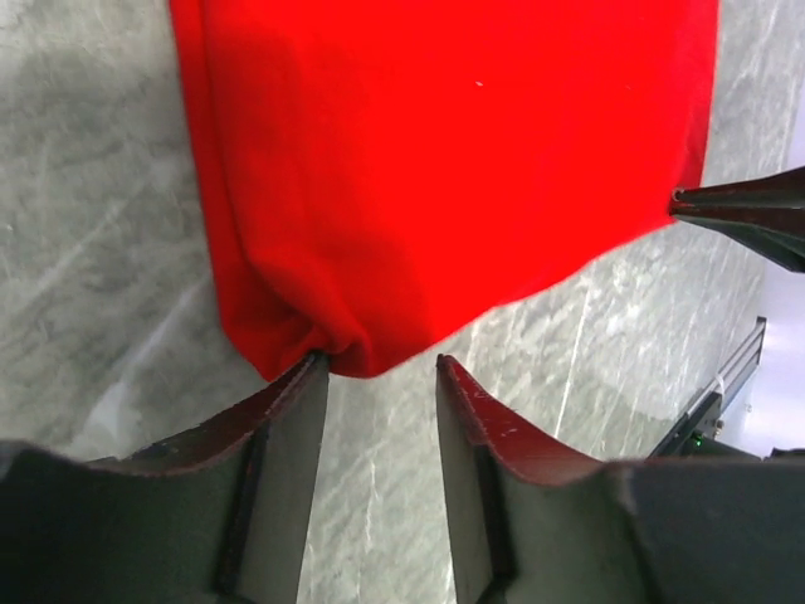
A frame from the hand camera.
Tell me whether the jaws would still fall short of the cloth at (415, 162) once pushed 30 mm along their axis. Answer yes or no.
yes
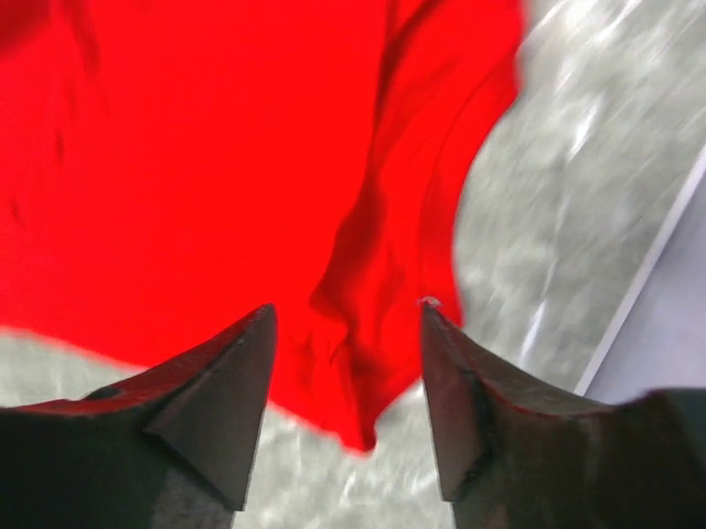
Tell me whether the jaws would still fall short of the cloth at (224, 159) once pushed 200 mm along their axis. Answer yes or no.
no
